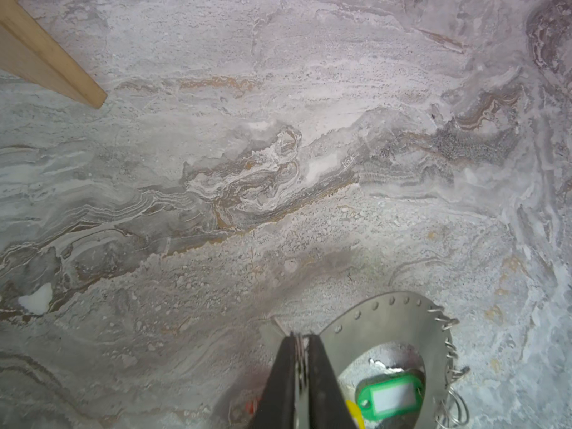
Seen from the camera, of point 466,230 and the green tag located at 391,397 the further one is point 466,230.
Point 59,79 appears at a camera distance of 18.6 cm.
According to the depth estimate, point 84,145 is 20.5 cm from the camera.
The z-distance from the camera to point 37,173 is 20.0 cm.
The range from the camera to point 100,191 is 19.8 cm.
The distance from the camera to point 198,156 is 20.5 cm.
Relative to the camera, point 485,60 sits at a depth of 23.2 cm.
